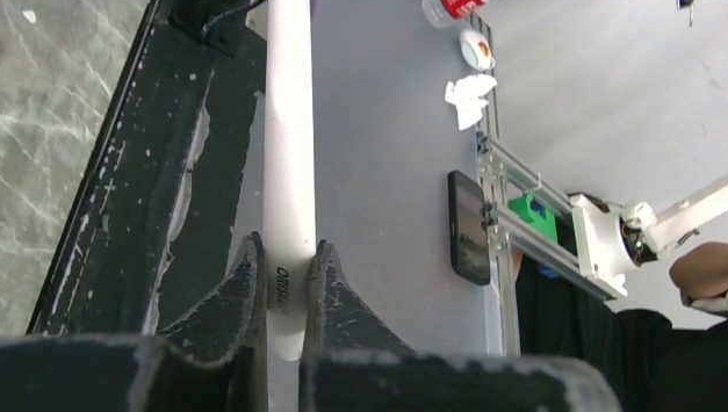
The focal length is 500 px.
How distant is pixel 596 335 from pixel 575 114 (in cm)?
67.2

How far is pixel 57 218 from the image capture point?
321mm

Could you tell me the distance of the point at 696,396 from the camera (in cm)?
87.8

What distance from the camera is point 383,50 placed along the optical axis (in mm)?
674

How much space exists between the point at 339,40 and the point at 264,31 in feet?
0.388

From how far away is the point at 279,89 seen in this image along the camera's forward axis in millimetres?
123

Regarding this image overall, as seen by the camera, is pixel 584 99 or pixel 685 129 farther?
pixel 685 129

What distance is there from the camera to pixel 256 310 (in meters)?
0.091

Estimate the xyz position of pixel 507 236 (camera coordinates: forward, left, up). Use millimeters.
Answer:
(753, -208, -44)

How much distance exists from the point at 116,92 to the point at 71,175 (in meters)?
0.084

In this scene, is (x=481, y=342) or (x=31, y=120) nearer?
(x=31, y=120)

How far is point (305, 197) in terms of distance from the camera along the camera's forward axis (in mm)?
121

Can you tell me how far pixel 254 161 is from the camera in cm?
45.6

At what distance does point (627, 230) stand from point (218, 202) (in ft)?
2.373

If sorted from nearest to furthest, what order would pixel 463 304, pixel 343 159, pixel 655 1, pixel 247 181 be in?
pixel 247 181
pixel 343 159
pixel 463 304
pixel 655 1

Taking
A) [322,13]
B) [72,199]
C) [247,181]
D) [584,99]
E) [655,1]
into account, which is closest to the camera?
[72,199]

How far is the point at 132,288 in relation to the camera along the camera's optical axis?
0.344 m

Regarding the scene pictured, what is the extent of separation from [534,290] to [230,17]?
730mm

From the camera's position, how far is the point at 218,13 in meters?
0.466

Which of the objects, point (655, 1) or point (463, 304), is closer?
point (463, 304)

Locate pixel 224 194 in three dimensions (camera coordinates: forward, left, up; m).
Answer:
(0.421, 0.120, 0.010)

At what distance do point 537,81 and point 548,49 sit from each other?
11.2 centimetres

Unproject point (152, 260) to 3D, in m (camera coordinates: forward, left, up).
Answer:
(0.359, 0.157, -0.040)
